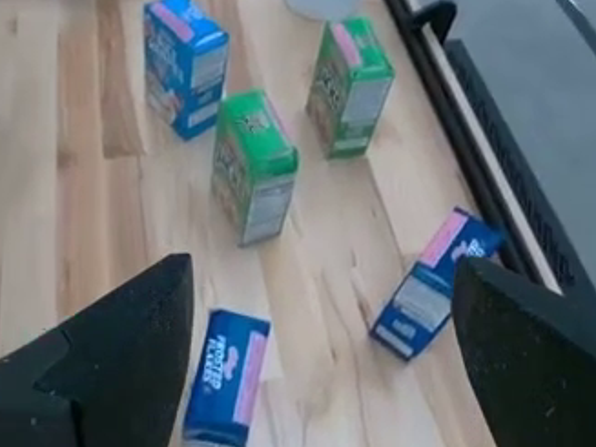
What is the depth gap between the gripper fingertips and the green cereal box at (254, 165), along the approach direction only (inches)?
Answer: 13.0
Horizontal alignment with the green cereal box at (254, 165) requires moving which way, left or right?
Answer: left
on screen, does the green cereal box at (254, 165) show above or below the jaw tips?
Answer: above
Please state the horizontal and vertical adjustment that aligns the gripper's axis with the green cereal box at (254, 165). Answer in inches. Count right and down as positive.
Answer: (-1.0, 3.6)
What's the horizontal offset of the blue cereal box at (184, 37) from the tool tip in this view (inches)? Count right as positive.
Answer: -3.4
